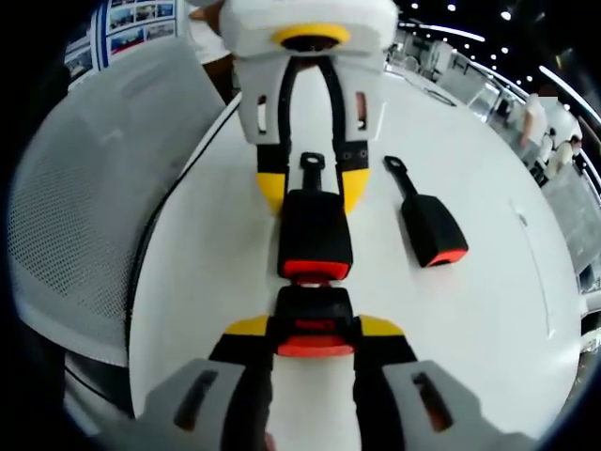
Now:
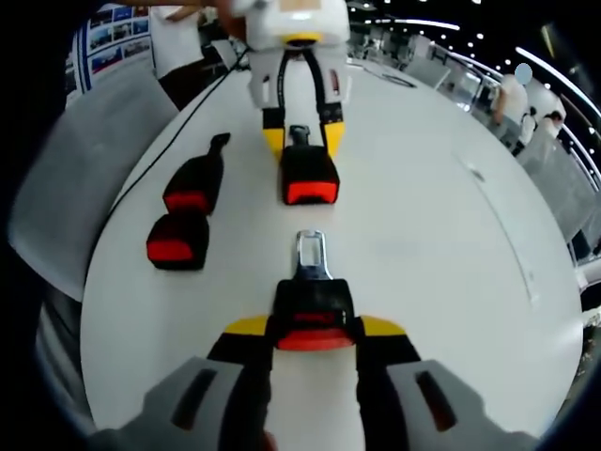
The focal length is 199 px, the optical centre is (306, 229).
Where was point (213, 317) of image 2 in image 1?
hidden
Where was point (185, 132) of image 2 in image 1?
hidden
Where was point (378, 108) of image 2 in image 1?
[444, 137]
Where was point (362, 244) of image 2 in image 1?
[467, 305]
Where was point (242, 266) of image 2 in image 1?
hidden
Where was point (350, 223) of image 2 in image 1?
[460, 284]
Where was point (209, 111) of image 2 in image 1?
hidden
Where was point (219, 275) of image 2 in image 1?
hidden
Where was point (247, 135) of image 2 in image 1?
hidden
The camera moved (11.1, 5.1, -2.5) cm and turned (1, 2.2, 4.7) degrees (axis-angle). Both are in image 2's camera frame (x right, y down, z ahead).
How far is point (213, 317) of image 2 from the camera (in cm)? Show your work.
In image 1: hidden, so can't triangulate
Depth by eye ≈ 12.4 cm
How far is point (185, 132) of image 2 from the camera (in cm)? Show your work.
In image 1: hidden, so can't triangulate
Depth by eye ≈ 26.8 cm
